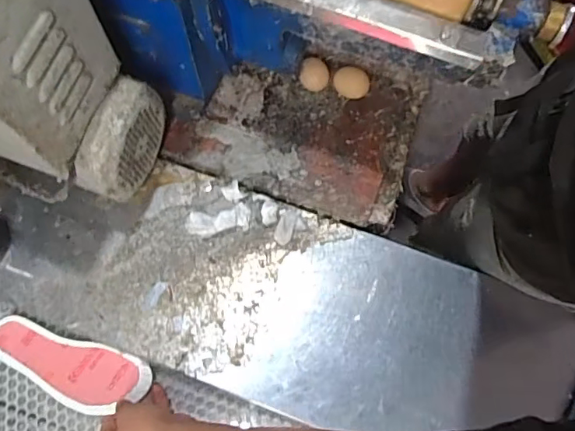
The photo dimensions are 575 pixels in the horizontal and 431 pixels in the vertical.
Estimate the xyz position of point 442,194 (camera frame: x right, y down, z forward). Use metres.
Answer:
(0.419, -0.057, 1.395)

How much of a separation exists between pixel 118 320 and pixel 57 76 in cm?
31.9

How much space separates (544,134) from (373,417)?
0.37 m

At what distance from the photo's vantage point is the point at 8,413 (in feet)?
2.08

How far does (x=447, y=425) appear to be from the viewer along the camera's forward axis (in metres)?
0.62

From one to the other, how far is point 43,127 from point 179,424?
0.31 metres

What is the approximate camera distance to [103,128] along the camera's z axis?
533mm

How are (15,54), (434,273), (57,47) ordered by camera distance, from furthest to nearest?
(434,273)
(57,47)
(15,54)

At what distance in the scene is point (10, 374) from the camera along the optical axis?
25.39 inches

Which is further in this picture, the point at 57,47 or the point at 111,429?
the point at 111,429

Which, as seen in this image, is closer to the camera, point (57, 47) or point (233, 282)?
point (57, 47)

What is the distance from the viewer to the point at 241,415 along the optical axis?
0.66 meters

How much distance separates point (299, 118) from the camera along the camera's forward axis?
27.88 inches

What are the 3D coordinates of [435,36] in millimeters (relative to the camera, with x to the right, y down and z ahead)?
(135, -163, 464)

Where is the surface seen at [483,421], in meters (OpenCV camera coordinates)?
(0.236, 0.248, 0.632)

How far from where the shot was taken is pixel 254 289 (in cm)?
65.7

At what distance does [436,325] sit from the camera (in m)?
0.65

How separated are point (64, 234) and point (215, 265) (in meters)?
0.20

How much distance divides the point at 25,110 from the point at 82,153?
0.11 metres

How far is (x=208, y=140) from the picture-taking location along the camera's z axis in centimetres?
69.7

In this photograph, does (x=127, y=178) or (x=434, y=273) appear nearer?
(x=127, y=178)

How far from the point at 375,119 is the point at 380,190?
10.2 centimetres

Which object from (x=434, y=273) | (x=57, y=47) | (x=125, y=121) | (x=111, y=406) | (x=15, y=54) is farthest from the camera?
(x=434, y=273)
